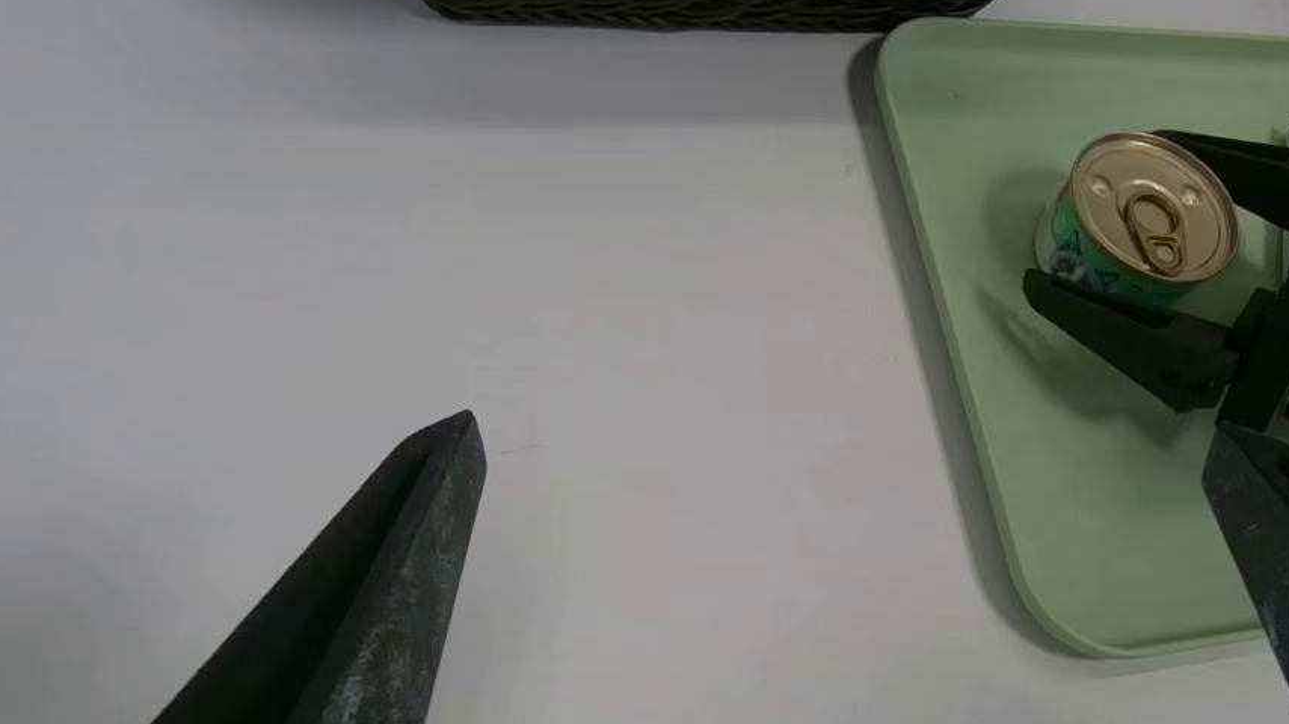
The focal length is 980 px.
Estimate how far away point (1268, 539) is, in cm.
11.2
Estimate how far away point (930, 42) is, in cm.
40.0
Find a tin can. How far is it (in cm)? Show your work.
Location: (1138, 219)
Opposite edges: (1060, 189), (1234, 253)
Size in pixels = √((1234 − 1060)² + (253 − 189)²) = 185 px
Actual size ≈ 6.8 cm
Depth = focal length × actual size ÷ size in pixels = 980 × 6.8 ÷ 185 = 36.0 cm
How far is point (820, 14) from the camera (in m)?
0.386
